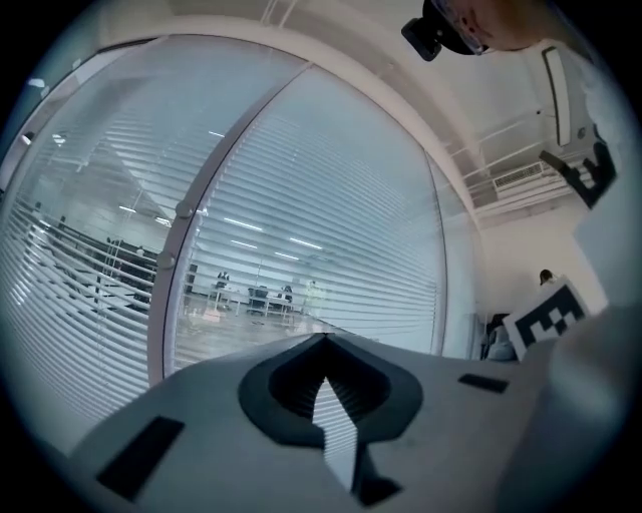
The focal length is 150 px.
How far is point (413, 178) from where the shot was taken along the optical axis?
29.14 inches

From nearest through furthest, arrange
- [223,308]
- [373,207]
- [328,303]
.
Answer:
[223,308], [328,303], [373,207]

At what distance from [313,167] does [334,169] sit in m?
0.078

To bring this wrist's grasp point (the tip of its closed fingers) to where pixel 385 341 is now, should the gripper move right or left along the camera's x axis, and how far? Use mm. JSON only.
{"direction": "right", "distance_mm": 199}

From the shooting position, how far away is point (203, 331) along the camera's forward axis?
0.720 feet

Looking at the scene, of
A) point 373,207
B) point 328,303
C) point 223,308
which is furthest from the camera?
point 373,207

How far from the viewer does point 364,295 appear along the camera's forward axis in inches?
16.43

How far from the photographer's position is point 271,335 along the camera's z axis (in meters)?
0.282

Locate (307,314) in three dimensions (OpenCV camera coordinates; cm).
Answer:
(-3.4, 12.8, 32.9)

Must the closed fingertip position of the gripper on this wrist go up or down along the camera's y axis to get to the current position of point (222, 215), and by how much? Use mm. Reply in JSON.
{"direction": "up", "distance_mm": 138}

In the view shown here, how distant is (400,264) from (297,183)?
0.450 metres

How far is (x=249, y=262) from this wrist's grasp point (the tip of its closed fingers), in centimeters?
23.7

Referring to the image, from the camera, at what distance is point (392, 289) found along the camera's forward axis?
485 millimetres

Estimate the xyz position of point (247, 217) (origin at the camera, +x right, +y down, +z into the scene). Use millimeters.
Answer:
(-158, -84, 294)

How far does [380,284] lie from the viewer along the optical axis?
45.7cm

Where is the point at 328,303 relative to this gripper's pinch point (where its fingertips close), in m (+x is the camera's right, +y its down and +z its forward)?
(0.007, 0.057, 0.247)

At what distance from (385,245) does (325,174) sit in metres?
0.306

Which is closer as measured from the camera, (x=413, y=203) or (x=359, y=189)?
(x=359, y=189)

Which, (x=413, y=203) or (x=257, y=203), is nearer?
(x=257, y=203)

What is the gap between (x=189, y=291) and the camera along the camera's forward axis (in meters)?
0.219

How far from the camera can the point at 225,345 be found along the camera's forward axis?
235mm

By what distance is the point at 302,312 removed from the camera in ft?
1.065

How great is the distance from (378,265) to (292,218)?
30.0cm

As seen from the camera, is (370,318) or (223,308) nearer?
(223,308)

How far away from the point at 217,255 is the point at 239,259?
4.3 cm

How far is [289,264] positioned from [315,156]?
0.336 m

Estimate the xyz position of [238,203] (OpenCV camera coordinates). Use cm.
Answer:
(-17.9, -11.5, 28.8)
